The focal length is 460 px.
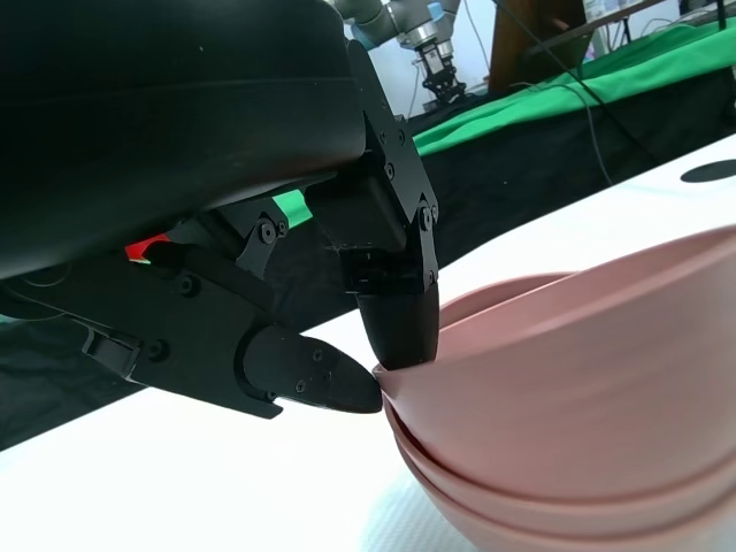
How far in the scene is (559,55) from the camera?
3.021 ft

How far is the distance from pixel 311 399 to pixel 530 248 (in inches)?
14.90

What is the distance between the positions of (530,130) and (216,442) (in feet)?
2.159

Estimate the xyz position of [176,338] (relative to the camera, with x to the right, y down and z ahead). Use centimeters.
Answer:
(-3.8, 1.2, 8.7)

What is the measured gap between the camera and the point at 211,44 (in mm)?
65

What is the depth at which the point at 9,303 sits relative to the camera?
7.0 centimetres

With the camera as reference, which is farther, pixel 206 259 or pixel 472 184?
pixel 472 184

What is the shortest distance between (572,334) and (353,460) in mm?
193

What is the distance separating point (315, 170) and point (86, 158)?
0.133 feet

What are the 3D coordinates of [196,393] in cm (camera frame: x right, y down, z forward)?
(-3.5, 2.3, 9.0)

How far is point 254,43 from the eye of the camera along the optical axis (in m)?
0.071

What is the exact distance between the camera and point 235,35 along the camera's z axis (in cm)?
6.8

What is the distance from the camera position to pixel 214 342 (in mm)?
93

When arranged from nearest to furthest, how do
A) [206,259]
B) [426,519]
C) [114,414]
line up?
[206,259], [426,519], [114,414]

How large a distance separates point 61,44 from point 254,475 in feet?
0.909

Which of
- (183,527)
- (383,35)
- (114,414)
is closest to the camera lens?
(183,527)

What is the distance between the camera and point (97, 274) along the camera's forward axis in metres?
0.075

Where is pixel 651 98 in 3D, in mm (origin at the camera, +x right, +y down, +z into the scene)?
(463, -297, 754)

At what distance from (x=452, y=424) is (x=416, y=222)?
5.6 cm

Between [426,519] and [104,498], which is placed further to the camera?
[104,498]

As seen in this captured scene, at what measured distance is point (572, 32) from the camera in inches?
32.02

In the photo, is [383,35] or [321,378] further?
[383,35]

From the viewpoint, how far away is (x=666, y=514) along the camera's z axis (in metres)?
0.113
